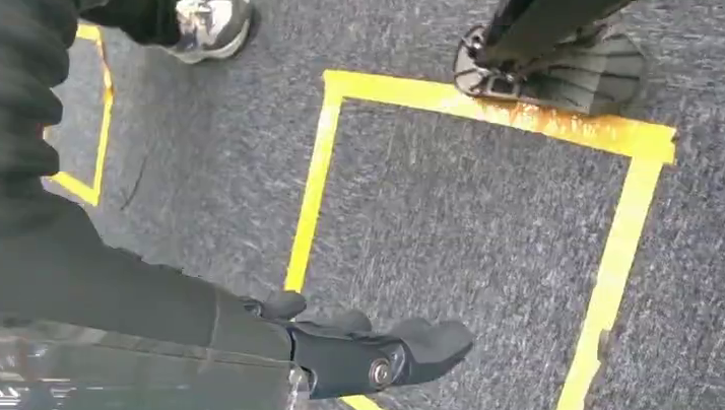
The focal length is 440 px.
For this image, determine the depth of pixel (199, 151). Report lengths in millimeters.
I'd say 591 mm.

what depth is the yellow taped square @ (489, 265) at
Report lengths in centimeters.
37.7 cm, roughly.

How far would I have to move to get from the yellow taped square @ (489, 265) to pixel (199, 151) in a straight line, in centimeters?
Somewhere around 41.2 cm.

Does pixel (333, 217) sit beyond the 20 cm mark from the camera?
Yes.

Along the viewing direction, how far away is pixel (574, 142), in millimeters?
Its depth is about 346 mm.

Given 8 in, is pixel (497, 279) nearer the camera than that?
No.

